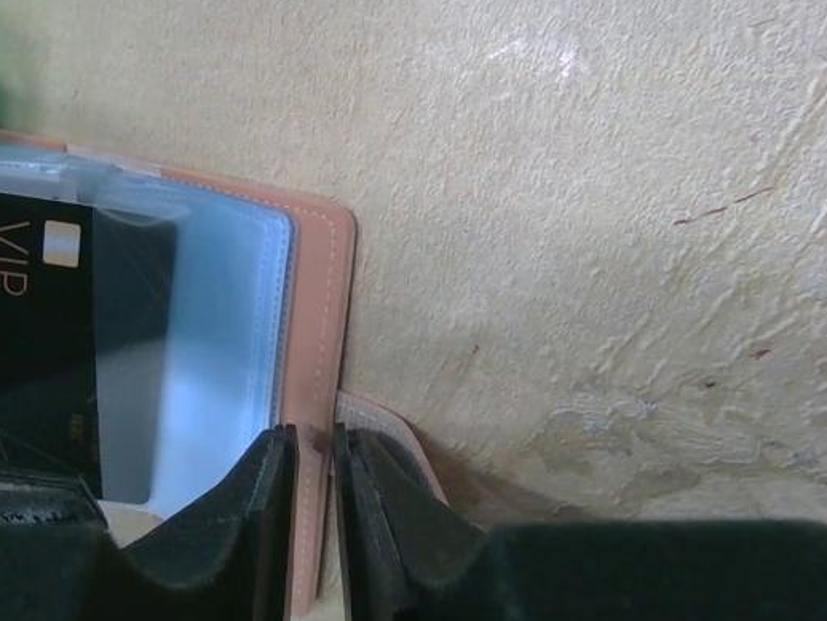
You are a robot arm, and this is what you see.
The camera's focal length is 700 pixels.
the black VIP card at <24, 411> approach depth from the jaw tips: 21 millimetres
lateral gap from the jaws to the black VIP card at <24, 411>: left: 78 millimetres
